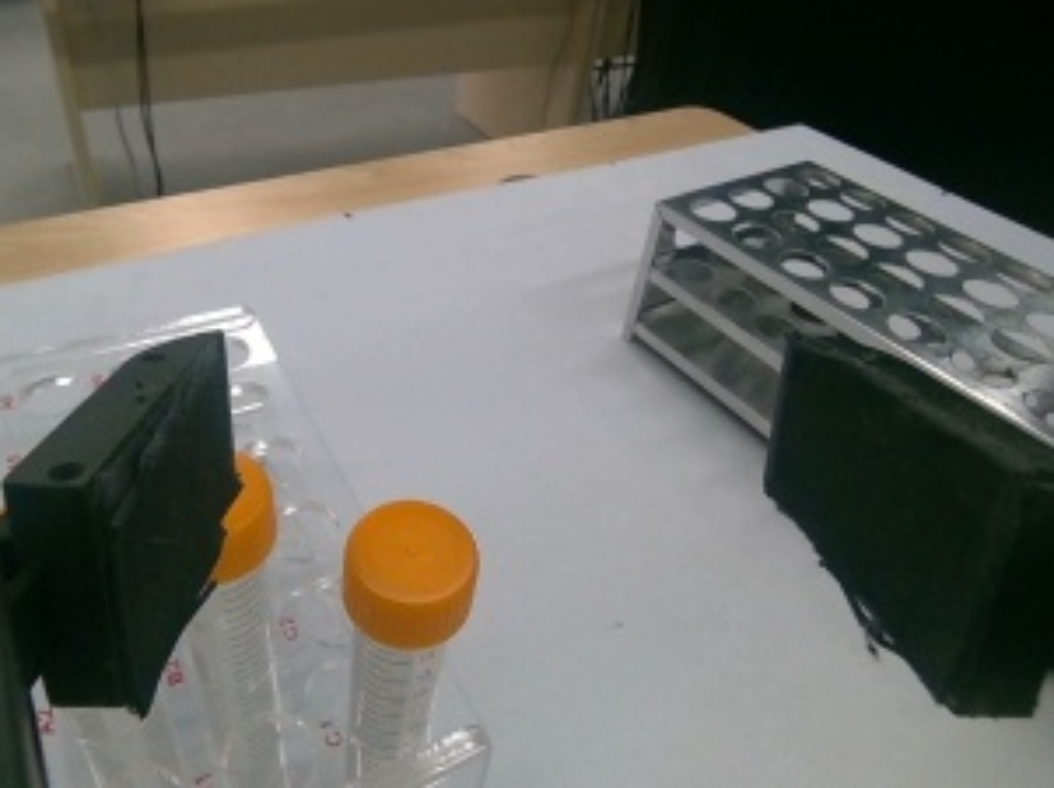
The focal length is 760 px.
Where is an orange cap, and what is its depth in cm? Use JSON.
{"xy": [411, 565], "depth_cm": 11.5}
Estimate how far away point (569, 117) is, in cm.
182.1
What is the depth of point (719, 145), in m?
0.56
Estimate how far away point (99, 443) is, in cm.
6.9
